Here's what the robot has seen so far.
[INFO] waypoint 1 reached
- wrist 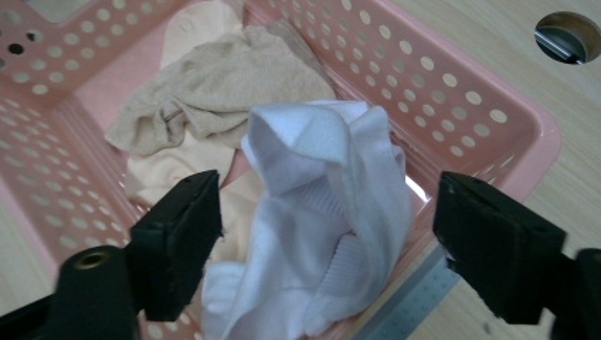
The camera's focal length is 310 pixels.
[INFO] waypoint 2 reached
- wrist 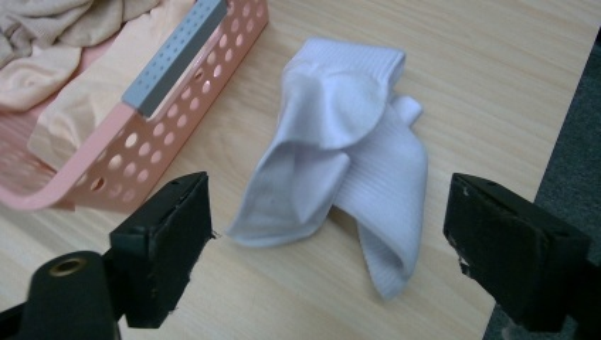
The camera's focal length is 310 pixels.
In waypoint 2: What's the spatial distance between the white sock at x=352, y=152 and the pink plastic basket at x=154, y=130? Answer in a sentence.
Between the white sock at x=352, y=152 and the pink plastic basket at x=154, y=130, the distance is 5in.

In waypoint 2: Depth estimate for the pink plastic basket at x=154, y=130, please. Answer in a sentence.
Judging by eye, the pink plastic basket at x=154, y=130 is 8in from the camera.

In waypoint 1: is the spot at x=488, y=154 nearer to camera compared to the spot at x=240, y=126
yep

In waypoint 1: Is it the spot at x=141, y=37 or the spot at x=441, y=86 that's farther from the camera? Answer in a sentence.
Of the spot at x=141, y=37 and the spot at x=441, y=86, the more distant from the viewpoint is the spot at x=141, y=37.

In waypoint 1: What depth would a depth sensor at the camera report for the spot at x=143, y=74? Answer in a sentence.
The scene depth at the spot at x=143, y=74 is 10in.

